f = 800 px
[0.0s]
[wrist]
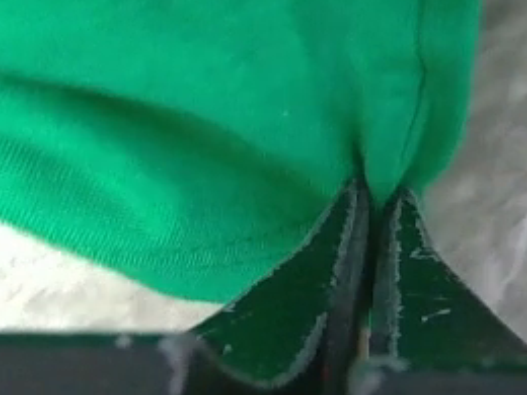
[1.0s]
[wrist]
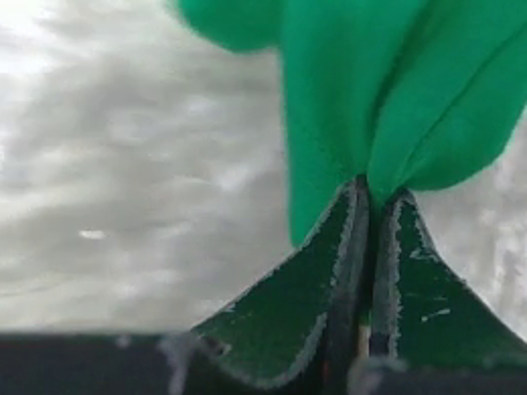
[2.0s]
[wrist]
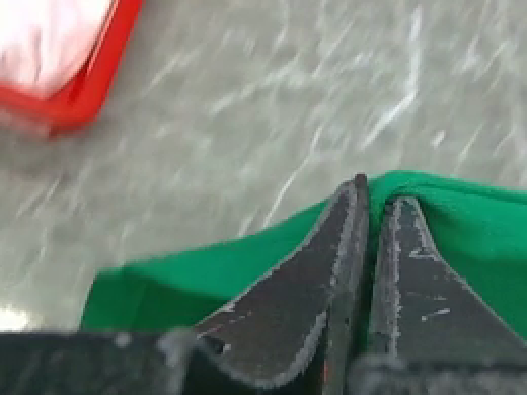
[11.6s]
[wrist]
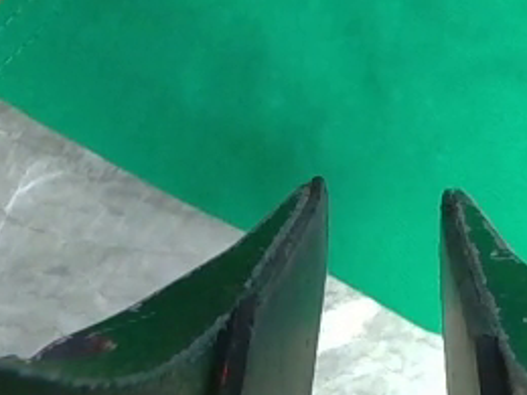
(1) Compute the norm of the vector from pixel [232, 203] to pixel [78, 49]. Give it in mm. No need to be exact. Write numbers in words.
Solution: fifty-nine millimetres
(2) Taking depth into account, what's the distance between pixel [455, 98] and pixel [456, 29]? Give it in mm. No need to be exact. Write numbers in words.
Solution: twenty-one millimetres
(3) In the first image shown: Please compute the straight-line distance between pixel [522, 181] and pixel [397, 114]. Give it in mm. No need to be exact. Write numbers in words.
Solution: thirty-two millimetres
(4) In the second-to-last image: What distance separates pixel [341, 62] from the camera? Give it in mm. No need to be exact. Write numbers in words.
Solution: six hundred fifty-seven millimetres
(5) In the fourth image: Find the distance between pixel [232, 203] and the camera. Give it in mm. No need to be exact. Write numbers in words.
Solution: two hundred twenty-one millimetres
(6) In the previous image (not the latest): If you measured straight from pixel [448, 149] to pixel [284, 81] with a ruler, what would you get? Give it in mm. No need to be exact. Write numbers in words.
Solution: one hundred fifty-four millimetres
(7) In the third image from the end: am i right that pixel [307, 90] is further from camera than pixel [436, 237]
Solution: no
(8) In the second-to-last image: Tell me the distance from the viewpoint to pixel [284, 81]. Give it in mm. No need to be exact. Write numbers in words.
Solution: six hundred thirty-three millimetres
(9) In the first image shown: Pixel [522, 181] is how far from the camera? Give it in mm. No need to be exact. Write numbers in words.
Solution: one hundred fifty-one millimetres
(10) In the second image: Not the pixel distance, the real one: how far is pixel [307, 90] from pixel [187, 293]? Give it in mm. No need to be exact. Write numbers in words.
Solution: seventy-seven millimetres
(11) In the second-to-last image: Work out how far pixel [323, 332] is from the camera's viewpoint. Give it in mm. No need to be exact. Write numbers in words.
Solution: eighty-four millimetres
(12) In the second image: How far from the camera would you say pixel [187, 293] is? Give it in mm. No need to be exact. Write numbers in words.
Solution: two hundred forty-five millimetres
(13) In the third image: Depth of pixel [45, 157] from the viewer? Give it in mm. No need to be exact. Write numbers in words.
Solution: five hundred fifty-seven millimetres
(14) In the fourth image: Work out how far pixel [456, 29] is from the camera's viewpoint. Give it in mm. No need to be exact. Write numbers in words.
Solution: two hundred thirty-one millimetres
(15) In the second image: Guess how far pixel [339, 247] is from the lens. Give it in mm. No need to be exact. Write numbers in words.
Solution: one hundred eleven millimetres
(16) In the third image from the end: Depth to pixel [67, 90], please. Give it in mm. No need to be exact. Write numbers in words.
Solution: two hundred twenty-four millimetres
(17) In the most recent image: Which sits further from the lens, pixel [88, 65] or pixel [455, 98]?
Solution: pixel [455, 98]
